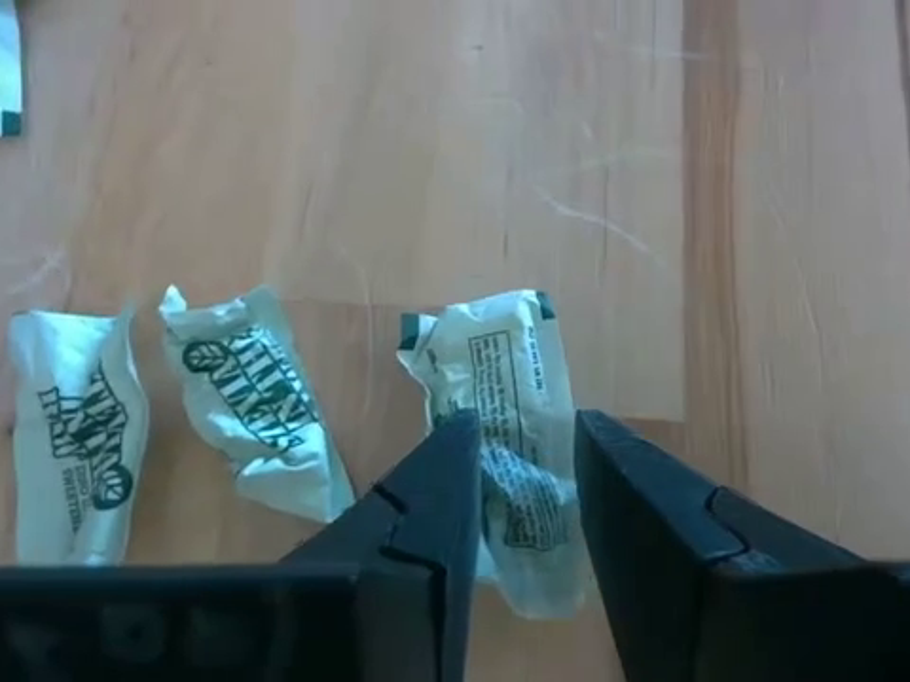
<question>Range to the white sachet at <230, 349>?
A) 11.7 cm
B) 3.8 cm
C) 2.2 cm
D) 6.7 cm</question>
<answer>A</answer>
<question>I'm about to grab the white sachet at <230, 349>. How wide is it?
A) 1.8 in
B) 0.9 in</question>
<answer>B</answer>
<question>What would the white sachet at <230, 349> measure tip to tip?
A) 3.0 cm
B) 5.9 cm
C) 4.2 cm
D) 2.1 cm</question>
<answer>C</answer>
